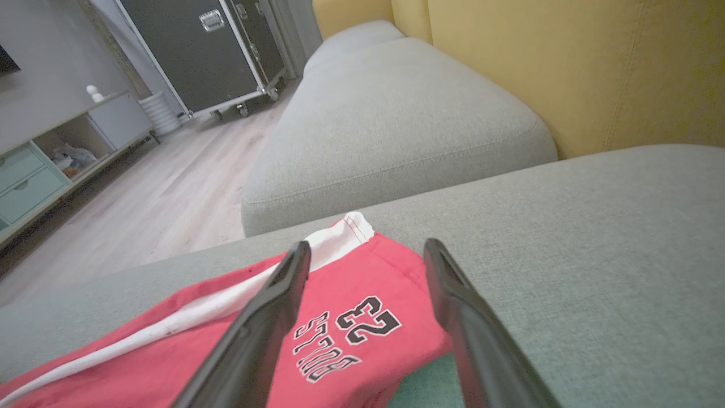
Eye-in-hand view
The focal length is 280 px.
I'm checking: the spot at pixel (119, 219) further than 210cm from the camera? no
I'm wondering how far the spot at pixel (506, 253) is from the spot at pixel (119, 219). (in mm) ~1898mm
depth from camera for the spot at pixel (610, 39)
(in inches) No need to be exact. ~13in
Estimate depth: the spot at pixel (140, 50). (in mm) ~2723mm
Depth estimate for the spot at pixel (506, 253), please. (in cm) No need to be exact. ~21cm
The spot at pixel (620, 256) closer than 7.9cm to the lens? no
